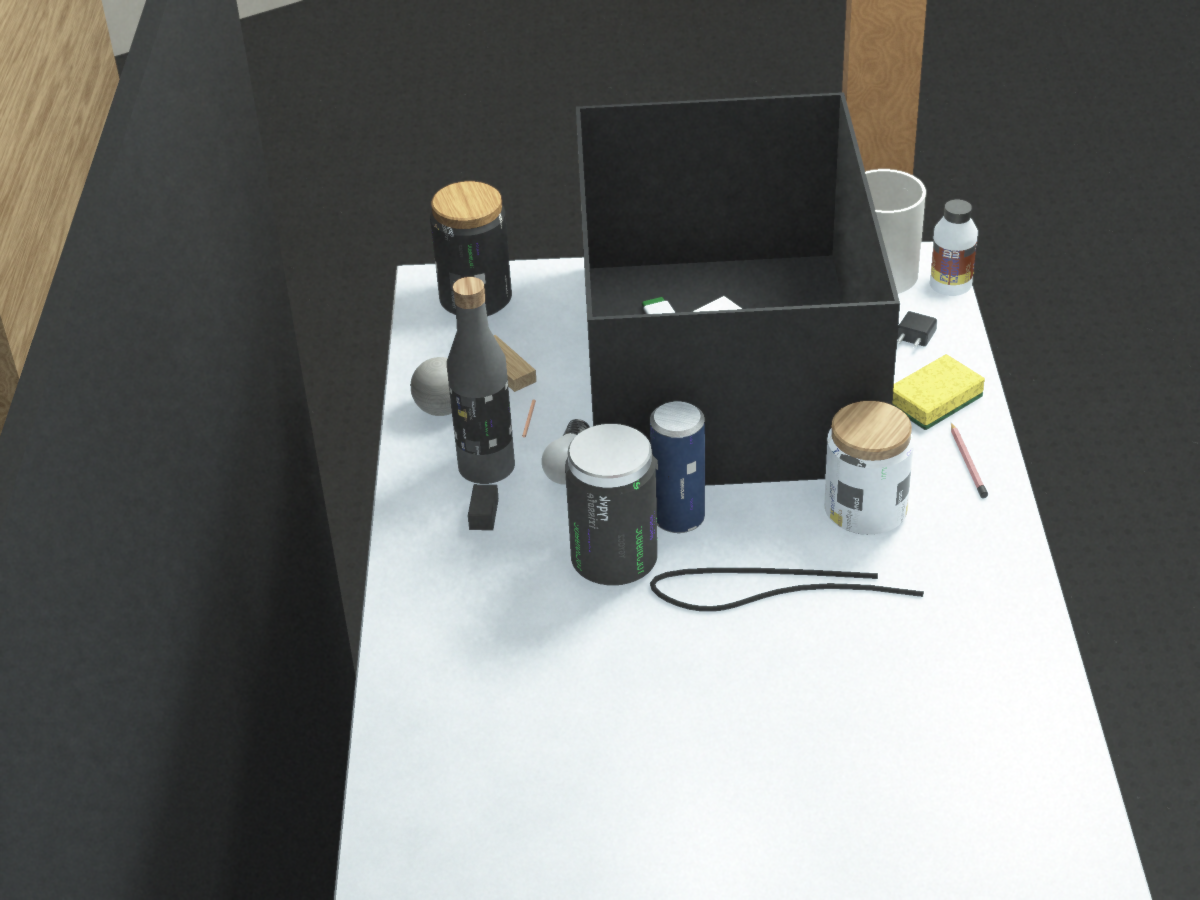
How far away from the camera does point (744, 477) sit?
1976 millimetres

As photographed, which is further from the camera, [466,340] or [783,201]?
[783,201]

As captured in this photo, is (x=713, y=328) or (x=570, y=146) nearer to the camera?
(x=713, y=328)

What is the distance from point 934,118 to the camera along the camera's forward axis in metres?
4.179

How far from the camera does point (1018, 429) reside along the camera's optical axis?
11.070 feet

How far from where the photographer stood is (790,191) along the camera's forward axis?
2220 mm

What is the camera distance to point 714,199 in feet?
7.294

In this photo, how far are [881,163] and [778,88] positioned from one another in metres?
0.828

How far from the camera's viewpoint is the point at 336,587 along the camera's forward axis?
2.634m

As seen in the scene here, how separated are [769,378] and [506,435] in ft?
0.919

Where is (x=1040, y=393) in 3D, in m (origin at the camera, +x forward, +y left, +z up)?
(3.448, -0.791, 0.101)

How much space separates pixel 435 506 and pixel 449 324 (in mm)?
312

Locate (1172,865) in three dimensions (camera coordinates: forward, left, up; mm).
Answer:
(2655, -792, -575)

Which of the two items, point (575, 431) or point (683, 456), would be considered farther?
point (575, 431)

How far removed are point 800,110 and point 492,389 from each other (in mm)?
516

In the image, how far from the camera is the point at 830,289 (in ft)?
7.313

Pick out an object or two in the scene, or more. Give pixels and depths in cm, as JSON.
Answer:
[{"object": "pencil", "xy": [969, 462], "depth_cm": 198.0}]

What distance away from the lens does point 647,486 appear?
180.7 centimetres
